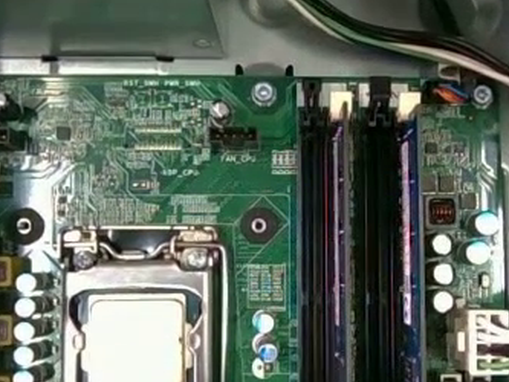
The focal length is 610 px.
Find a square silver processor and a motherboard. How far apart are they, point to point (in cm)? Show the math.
Square silver processor: pixel (135, 361), depth: about 18.7 cm
Motherboard: pixel (104, 321), depth: about 18.7 cm
Difference in the image plane: about 1.6 cm
Depth difference = 18.7 - 18.7 = 0.0 cm
Distance = sqrt(difference in the image plane^2 + depth difference^2) = sqrt(1.6^2 + 0.0^2) = 1.6 cm
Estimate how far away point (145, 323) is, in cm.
18.8
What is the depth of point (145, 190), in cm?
19.6
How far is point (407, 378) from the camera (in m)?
0.182
